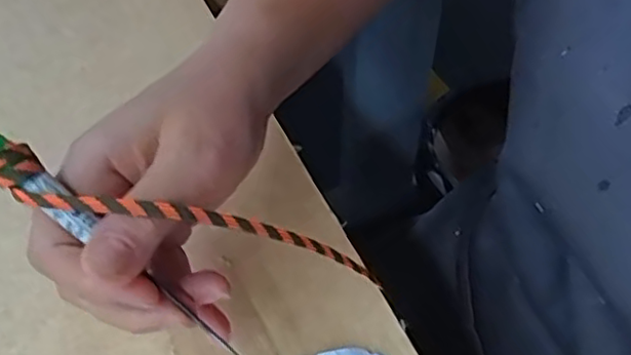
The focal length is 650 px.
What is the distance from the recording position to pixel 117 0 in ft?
1.32

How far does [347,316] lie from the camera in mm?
271

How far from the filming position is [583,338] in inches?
10.60

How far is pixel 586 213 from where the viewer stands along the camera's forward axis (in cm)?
21.7

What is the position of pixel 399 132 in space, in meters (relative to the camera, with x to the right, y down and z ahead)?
(0.130, -0.069, 1.014)

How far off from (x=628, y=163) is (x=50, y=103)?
0.29 meters

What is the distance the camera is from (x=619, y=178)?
20.6cm

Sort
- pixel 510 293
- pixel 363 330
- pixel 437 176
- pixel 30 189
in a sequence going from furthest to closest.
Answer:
pixel 437 176 > pixel 510 293 > pixel 363 330 > pixel 30 189

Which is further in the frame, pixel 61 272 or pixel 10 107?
pixel 10 107

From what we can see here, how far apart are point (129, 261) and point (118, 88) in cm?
17.8

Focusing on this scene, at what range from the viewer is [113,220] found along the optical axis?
20.8cm

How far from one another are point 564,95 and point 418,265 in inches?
9.89

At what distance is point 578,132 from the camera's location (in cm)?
22.0

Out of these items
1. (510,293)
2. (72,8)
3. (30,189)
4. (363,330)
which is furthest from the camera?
(72,8)

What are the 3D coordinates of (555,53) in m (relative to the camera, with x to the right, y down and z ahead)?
(0.084, -0.043, 0.232)

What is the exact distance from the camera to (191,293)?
0.23 metres

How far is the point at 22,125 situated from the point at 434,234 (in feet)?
0.93

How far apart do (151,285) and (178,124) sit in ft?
0.19

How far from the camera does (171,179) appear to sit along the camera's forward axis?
0.22 meters

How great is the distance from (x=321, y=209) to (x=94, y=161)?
4.39 inches

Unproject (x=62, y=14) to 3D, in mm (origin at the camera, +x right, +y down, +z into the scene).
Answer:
(-153, -98, 393)

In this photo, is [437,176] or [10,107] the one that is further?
[437,176]
